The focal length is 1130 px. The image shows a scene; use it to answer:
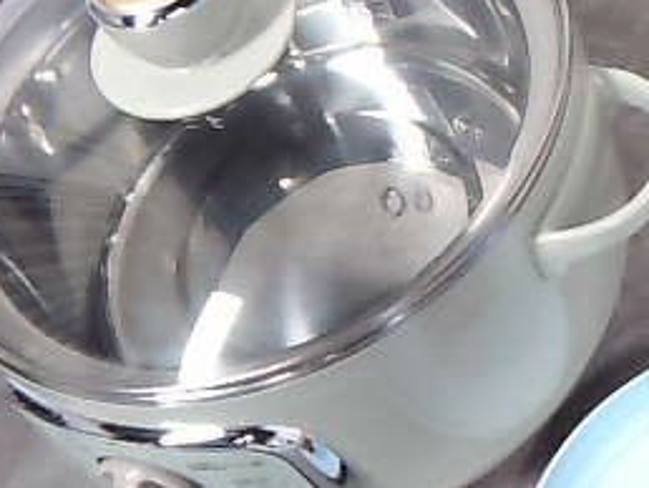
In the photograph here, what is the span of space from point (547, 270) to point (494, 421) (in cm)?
6.6

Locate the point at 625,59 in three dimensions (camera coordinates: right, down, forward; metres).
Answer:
(0.142, -0.089, 0.536)

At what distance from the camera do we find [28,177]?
46.7 cm

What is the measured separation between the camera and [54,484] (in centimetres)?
51.6

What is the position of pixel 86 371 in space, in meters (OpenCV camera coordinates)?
(-0.074, 0.041, 0.377)

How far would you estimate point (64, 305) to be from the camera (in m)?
0.458

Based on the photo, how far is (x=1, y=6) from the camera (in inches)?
17.88

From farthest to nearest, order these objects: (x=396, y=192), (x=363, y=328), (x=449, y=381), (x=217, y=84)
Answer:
(x=396, y=192)
(x=217, y=84)
(x=449, y=381)
(x=363, y=328)

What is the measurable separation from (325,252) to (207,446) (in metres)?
0.162

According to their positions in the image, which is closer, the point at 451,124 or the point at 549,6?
the point at 549,6

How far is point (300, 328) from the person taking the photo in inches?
19.45

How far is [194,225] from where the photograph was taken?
20.24 inches

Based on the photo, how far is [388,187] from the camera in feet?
1.675

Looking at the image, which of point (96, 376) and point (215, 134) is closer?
point (96, 376)

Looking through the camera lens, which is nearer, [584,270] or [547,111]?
[547,111]

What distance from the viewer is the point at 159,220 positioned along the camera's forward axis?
50.9cm

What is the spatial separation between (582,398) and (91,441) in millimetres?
188

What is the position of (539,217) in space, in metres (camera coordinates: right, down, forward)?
(0.067, -0.009, 0.353)

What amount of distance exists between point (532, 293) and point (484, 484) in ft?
0.355

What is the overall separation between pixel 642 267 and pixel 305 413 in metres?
0.188

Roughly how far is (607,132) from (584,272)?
49 millimetres

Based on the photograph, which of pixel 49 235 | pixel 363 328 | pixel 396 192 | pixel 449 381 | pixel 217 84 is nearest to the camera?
pixel 363 328

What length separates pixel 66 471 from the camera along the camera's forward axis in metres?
0.517
